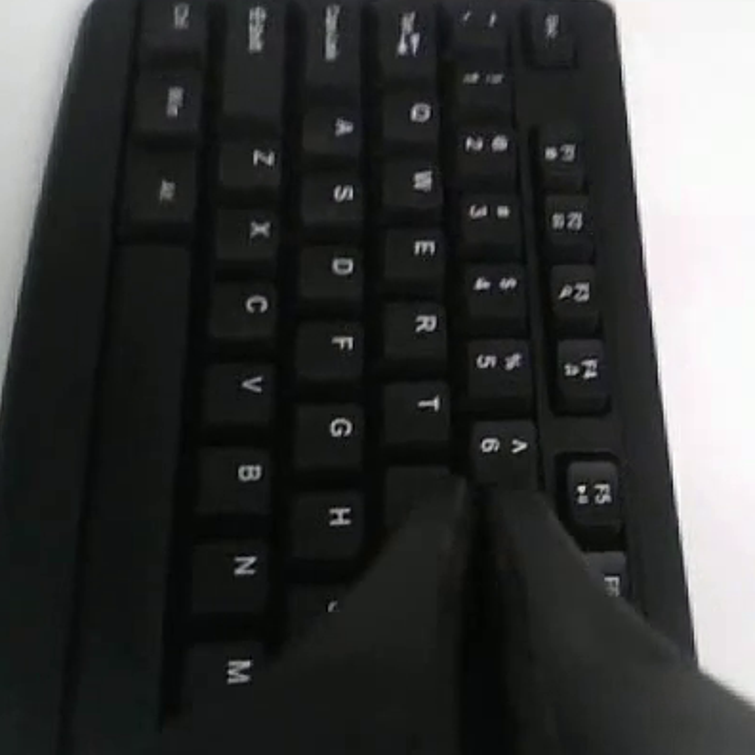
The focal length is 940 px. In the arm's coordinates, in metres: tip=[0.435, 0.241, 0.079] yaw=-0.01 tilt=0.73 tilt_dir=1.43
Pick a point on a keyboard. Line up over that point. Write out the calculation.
Keyboard: at (334, 281)
Going straight down, the gripper lands at: (411, 635)
Offset right in the image ≈ -0.021 m
Offset up in the image ≈ 0.075 m
Image right, in the arm's axes = (cos(yaw), sin(yaw)) = (cos(-0.01), sin(-0.01)) = (1.000, -0.010)
Image up, in the arm's axes = (-sin(yaw), cos(yaw)) = (0.010, 1.000)
Move = offset right × image right + offset up × image up = -0.021 × (1.000, -0.010) + 0.075 × (0.010, 1.000) = (-0.020, 0.075) m
New position = tip + move = (0.435, 0.241) + (-0.020, 0.075) = (0.415, 0.316) m
Length of the move = √((-0.020)² + 0.075²) = 0.078 m
Lined up already (within 0.02 m)? 0.078 ≥ 0.02, so no
